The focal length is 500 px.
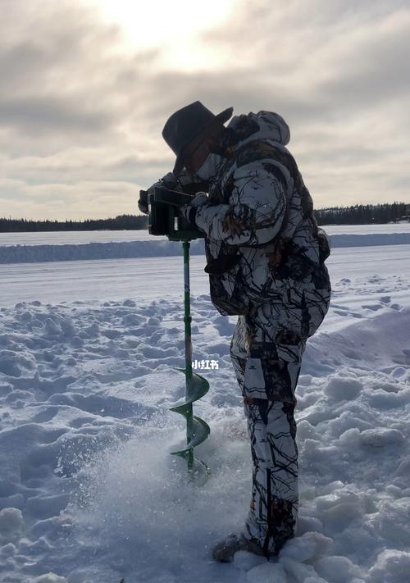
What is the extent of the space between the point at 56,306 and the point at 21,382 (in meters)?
3.21

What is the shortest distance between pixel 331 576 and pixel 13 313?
6.16 m

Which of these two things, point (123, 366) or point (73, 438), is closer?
point (73, 438)

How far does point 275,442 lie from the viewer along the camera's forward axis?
7.46 feet

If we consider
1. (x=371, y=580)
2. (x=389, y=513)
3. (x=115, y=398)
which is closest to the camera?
(x=371, y=580)

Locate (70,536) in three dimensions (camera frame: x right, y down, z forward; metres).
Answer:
(-0.67, 1.23, 2.48)

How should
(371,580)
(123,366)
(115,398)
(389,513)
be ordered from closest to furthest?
(371,580)
(389,513)
(115,398)
(123,366)

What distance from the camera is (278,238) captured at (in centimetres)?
218

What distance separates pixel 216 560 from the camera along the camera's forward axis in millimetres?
2260

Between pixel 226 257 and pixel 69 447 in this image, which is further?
pixel 69 447

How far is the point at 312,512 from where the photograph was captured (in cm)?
258

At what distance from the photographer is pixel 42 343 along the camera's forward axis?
589cm

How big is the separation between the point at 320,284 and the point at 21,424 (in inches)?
105

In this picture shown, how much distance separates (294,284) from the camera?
2217 millimetres

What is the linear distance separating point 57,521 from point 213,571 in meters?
0.90

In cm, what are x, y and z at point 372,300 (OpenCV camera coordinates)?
(281, 15, 831)

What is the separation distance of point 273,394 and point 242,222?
31.3 inches

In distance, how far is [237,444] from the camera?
11.1 ft

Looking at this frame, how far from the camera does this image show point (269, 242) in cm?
210

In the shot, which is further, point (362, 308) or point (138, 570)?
point (362, 308)

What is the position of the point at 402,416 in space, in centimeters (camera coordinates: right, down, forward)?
(148, 94, 374)

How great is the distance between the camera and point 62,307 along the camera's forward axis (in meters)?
7.75

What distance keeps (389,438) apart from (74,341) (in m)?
3.92
